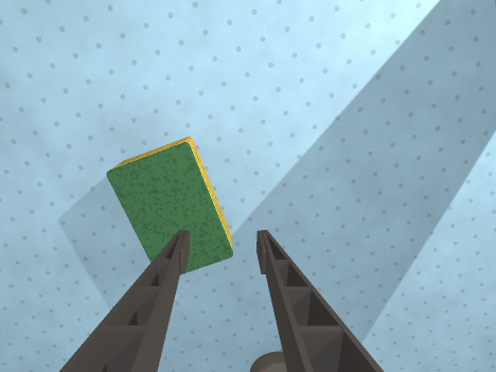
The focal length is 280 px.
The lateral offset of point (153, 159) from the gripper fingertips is 6 cm to the left.
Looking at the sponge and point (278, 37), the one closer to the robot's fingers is the sponge.
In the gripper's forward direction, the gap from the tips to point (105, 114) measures 12 cm.
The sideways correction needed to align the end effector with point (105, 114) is 11 cm to the left.
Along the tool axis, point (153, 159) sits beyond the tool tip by 9 cm.
